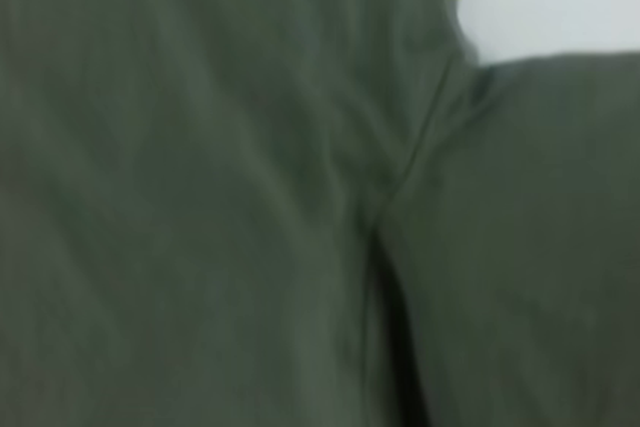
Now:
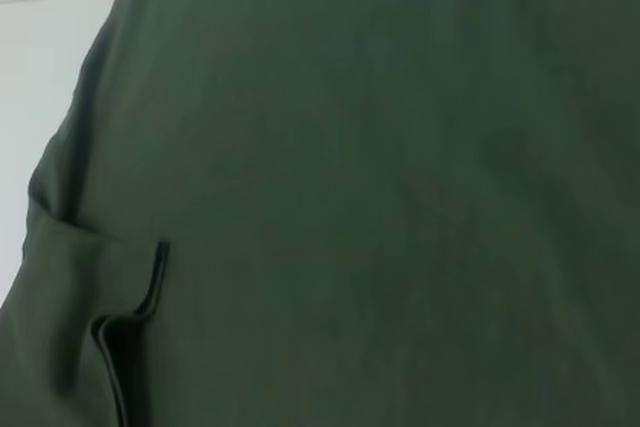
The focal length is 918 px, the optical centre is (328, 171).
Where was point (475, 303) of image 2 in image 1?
[12, 310]
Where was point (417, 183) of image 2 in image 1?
out of view
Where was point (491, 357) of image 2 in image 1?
[33, 352]
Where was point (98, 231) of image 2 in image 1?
out of view
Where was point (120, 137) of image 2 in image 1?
out of view
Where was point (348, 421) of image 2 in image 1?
out of view
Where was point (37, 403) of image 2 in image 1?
out of view
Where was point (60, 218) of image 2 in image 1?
out of view
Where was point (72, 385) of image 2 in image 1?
out of view
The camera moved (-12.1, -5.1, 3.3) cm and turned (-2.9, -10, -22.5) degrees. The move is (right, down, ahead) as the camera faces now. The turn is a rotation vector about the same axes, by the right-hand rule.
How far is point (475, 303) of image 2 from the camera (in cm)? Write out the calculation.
Match in image 1: (12, 310)
Lens distortion: small
With the camera's turn undone = (12, 310) rotated by (2.9, 10, 22.5) degrees = (161, 164)
Disparity in x = 161 - 475 = -314 px
Pixels from centre = 161 - 328 = -167 px
Depth = (focal length · move right - pixels from centre · move ahead) / disparity = (918 · (-12.1) - (-167) · 3.3) / (-314) = (-11107.8 - (-551.1)) / (-314) = -10556.7 / (-314) = 33.6 cm
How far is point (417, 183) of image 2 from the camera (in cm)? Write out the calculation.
Match in image 1: out of view, so can't triangulate
Depth by eye ≈ 38.1 cm
